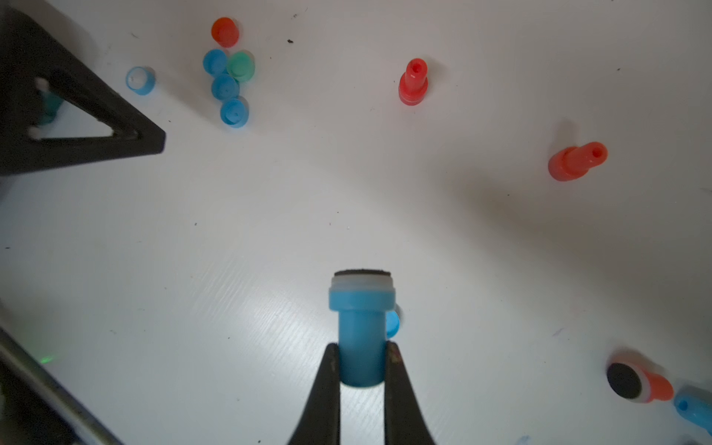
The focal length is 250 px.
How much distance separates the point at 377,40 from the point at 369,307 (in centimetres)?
24.8

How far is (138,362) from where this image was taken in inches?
9.30

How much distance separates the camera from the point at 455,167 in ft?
0.76

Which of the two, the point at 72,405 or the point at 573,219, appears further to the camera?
the point at 72,405

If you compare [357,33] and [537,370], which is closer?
[537,370]

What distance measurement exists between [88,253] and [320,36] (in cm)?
30.6

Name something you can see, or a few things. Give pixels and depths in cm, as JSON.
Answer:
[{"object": "loose blue cap", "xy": [393, 322], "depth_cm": 22.3}, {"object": "blue stamp", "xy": [362, 335], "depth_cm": 9.0}]

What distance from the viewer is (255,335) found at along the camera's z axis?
231mm

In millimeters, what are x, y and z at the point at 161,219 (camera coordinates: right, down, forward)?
(-197, 1, 244)

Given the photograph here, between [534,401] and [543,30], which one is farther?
[543,30]

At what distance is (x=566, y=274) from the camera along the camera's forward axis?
8.59 inches

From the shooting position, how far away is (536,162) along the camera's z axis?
0.744 feet

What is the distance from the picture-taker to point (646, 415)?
0.21 m

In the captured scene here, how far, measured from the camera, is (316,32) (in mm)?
249

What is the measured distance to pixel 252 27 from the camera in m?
0.25

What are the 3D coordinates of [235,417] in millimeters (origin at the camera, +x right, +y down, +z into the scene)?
(-115, 169, 227)

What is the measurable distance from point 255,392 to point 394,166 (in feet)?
0.76

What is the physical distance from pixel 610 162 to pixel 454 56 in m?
0.17
